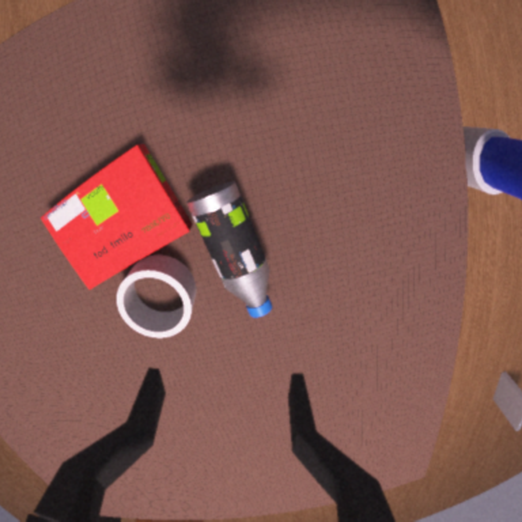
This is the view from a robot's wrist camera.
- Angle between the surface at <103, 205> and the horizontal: 0 degrees
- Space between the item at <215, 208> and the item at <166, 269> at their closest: 0.040 meters
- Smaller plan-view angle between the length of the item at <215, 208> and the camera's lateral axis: 70 degrees
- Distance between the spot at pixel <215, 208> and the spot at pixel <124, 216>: 0.112 meters
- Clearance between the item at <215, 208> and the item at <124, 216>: 0.011 meters
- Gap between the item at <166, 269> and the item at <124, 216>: 0.006 meters
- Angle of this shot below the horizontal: 67 degrees
